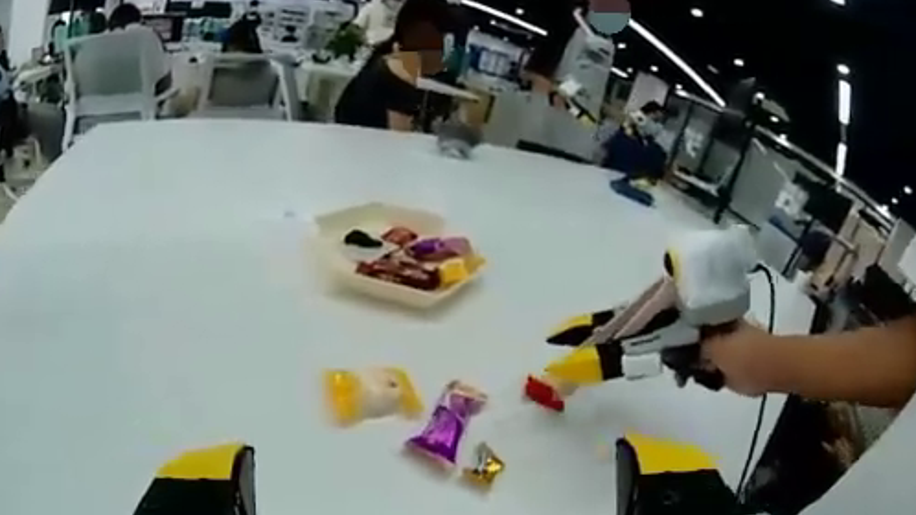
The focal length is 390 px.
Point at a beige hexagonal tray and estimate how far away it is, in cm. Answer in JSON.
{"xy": [333, 254], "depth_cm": 45.4}
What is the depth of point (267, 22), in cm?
487.4
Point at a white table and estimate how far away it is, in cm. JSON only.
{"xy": [105, 309], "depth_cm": 28.2}
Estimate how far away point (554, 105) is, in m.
1.462
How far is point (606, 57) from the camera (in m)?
1.349
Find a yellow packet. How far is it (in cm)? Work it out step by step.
Location: (368, 394)
Endpoints: (370, 367), (375, 419)
Size in pixels = sqrt((375 - 370)**2 + (419 - 367)**2) = 52 px
True size ~ 4.2 cm
Distance from the camera = focal length * true size / size in pixels = 390 * 4.2 / 52 = 31.5 cm
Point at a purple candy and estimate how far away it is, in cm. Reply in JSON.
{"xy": [447, 422], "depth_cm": 28.1}
